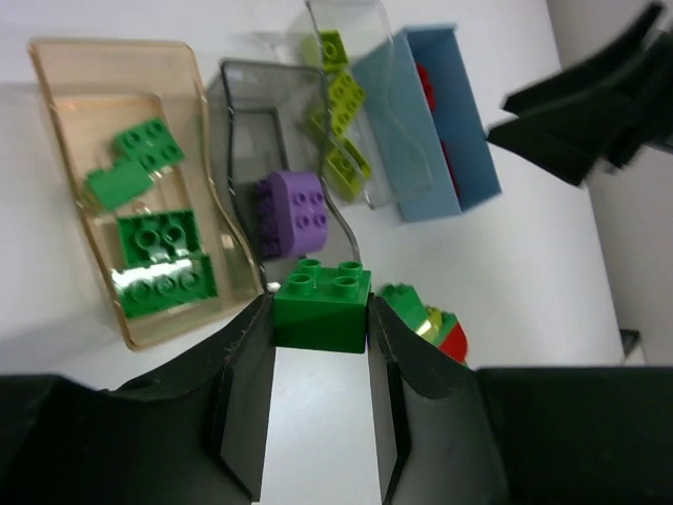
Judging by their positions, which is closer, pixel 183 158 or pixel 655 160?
pixel 183 158

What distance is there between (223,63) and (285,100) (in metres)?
0.088

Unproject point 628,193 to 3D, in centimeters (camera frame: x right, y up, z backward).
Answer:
(48.9, 10.2, -69.3)

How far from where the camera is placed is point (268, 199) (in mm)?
307

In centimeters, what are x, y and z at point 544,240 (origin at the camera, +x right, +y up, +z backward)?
(29.4, 1.8, -59.2)

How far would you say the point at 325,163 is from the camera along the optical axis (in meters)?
0.318

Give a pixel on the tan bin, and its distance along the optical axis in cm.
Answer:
[79,116], 25.8 cm

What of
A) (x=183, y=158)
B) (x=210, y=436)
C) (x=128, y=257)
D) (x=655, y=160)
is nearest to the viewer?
(x=210, y=436)

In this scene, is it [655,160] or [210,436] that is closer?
[210,436]

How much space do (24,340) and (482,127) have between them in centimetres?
39.5

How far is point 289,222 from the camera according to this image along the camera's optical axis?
0.286 meters

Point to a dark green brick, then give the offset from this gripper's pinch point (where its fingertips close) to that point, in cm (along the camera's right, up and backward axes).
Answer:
[321,295], offset (0.0, 0.4, 0.9)

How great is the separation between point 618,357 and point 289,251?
0.707 metres

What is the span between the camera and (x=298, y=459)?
330 mm

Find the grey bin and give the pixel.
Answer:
(240,126)

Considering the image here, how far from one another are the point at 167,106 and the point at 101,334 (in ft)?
0.520

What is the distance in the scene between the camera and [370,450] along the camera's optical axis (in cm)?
37.5

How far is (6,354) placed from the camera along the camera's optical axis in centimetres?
22.8

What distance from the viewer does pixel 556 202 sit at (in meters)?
0.625

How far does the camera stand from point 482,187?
0.410 metres
